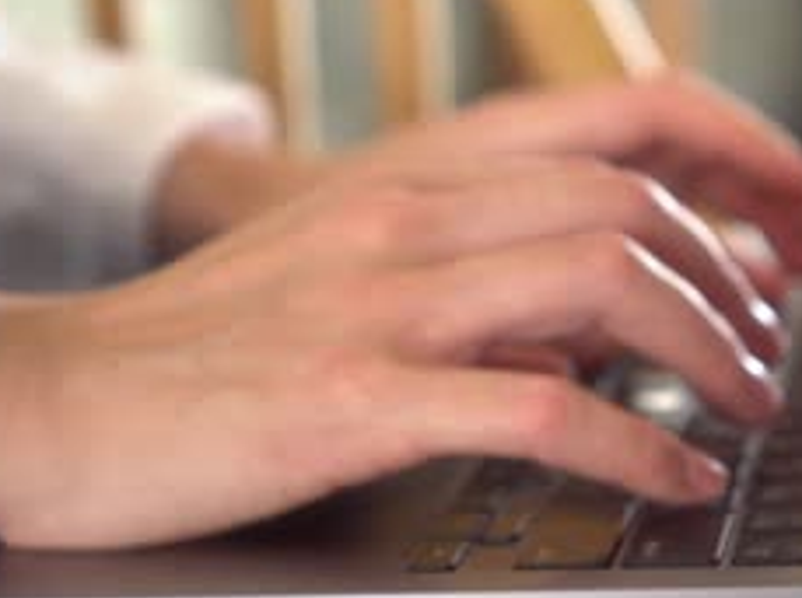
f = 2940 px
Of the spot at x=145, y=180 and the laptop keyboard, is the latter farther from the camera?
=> No.
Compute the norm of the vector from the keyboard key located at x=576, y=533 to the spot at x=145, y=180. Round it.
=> 11 inches.
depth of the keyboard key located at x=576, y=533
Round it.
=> 20 inches.
